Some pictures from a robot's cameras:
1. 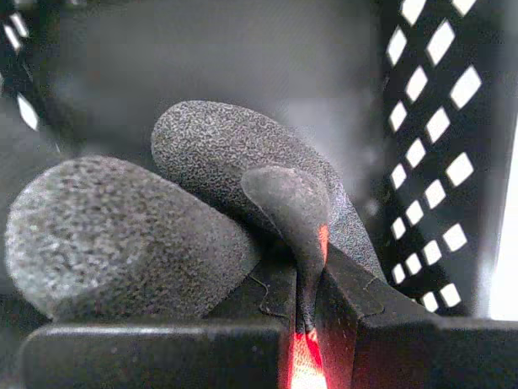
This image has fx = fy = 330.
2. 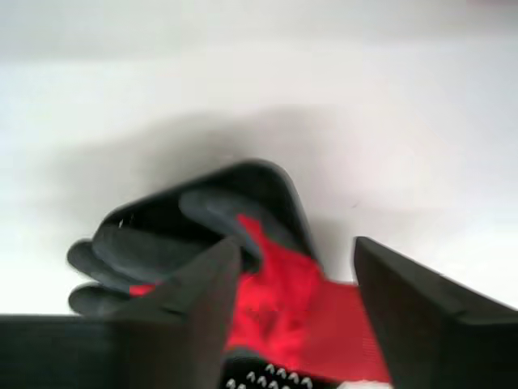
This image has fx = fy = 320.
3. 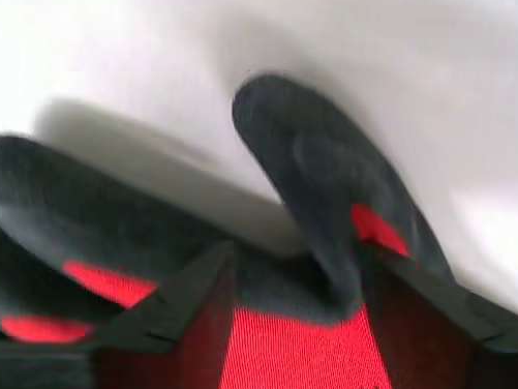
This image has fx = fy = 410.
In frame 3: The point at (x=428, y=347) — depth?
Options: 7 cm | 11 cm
7 cm
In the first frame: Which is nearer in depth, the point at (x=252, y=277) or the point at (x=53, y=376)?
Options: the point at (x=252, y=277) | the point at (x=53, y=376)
the point at (x=53, y=376)
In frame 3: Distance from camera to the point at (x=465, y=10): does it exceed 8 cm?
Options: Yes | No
Yes
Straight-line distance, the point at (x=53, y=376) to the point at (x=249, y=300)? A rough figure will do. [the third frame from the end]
3 cm
